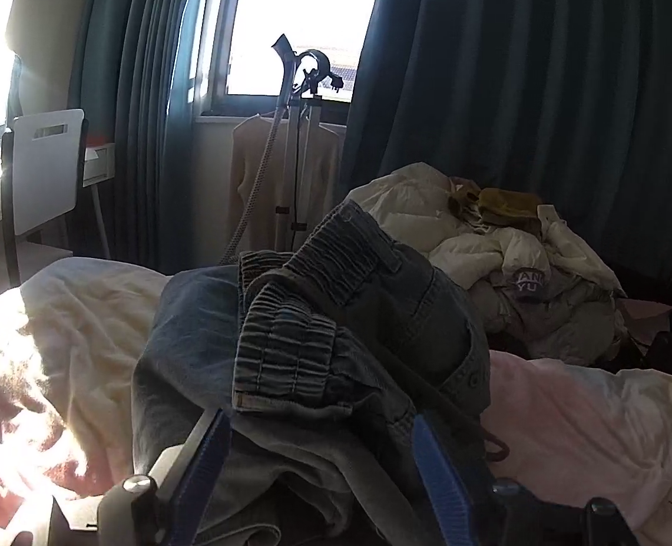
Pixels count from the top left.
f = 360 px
From where the camera sits, does the white chair @ (x=43, y=173) lie nearer than pixel (x=344, y=69)? Return a boolean. True
Quick one: pixel (x=566, y=407) nearer the lens than the garment steamer stand @ (x=299, y=144)? Return a boolean. True
camera to pixel (x=492, y=456) distance pls 270 millimeters.
